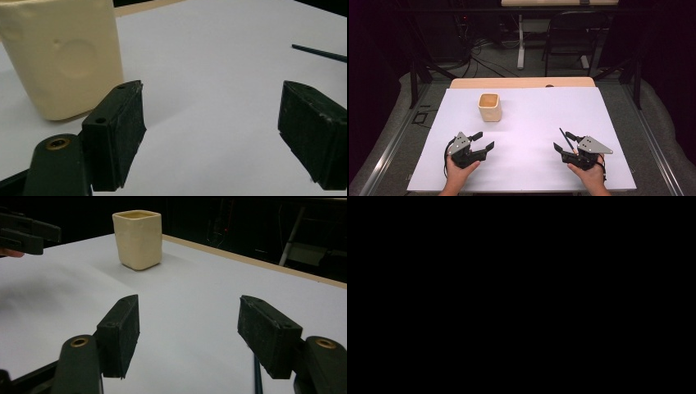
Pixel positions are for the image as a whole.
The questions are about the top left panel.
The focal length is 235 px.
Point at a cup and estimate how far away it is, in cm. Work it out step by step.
Location: (53, 44)
Opposite edges: (8, 56), (114, 6)
Apparent span = √((114 - 8)² + (56 - 6)²) = 117 px
Real span ≈ 8.3 cm
Distance = focal length × real span / apparent span = 235 × 8.3 / 117 = 16.7 cm
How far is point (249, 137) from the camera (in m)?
0.215
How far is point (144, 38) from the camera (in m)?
0.356
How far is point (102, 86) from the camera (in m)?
0.213
